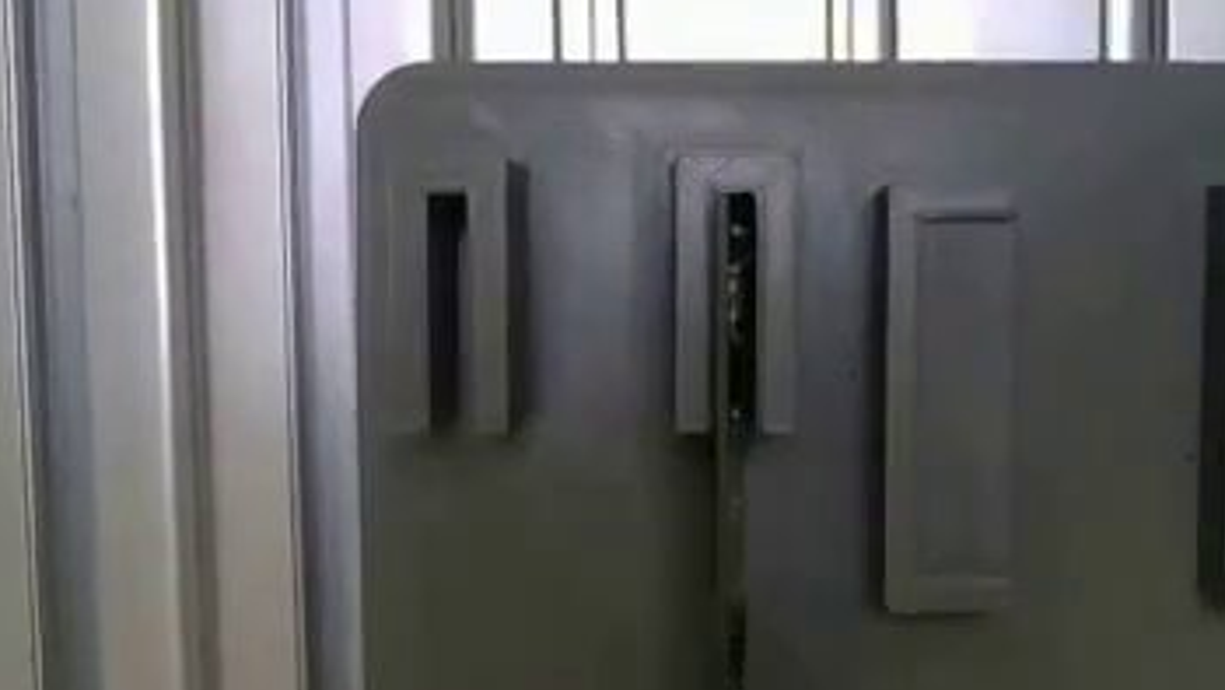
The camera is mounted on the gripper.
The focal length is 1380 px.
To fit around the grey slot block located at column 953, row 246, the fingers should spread 18 mm.
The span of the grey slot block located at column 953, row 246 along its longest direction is 56 mm.
